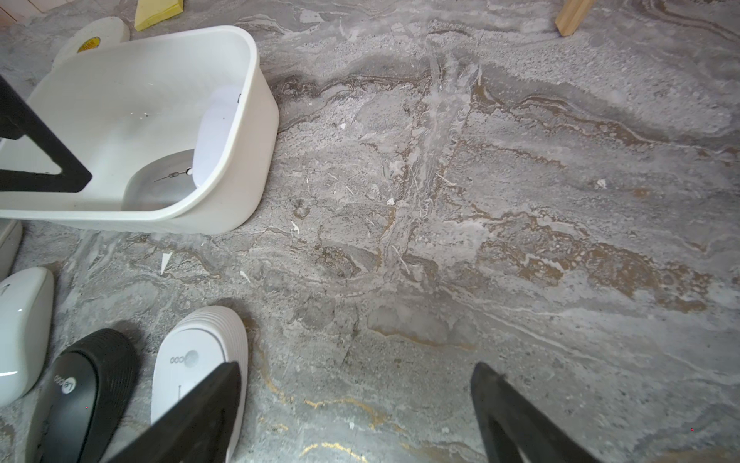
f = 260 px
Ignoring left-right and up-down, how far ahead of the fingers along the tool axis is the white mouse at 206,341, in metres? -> 0.057 metres
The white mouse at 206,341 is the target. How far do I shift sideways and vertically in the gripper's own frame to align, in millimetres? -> 98 millimetres to the left, then 50 millimetres down
